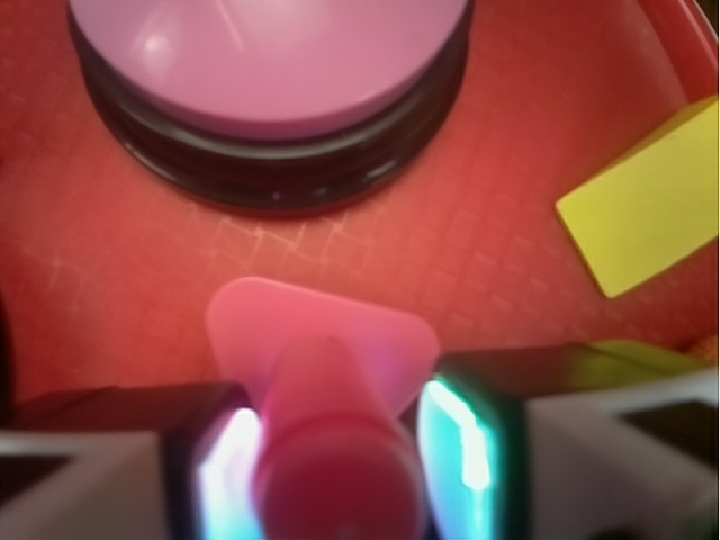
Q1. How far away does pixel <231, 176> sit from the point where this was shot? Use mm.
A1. 68 mm

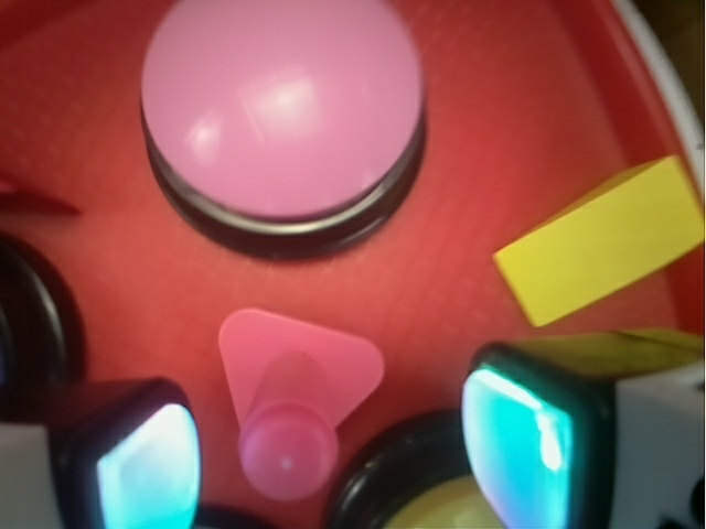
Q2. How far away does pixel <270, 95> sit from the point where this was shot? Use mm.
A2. 86 mm

